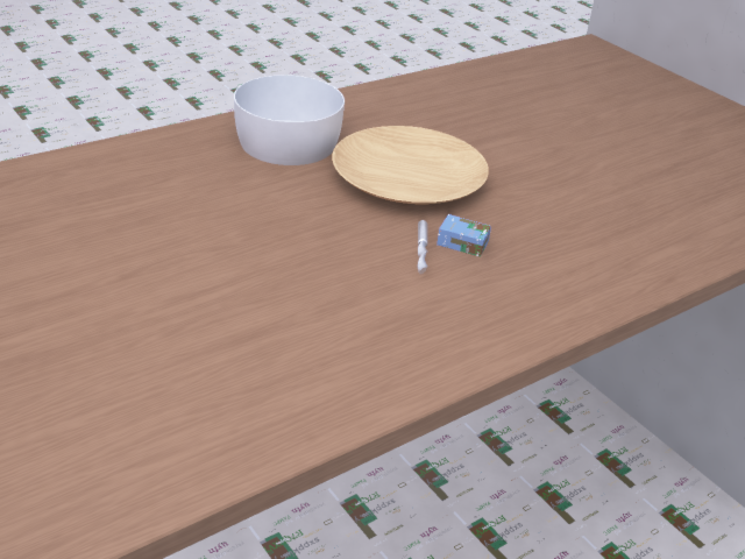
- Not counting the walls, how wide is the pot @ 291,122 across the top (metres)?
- 0.15 m
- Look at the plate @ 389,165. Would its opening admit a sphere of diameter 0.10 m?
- yes
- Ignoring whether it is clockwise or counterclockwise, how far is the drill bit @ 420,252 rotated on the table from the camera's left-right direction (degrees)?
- 87°
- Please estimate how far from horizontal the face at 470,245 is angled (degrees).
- 90°
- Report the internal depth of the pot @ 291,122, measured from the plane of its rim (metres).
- 0.07 m
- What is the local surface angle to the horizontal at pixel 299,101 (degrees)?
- 83°
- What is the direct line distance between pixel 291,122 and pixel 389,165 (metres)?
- 0.15 m
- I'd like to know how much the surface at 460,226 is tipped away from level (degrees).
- 1°
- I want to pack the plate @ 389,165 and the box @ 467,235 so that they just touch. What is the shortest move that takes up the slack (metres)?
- 0.03 m
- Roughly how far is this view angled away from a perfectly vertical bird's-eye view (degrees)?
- 54°
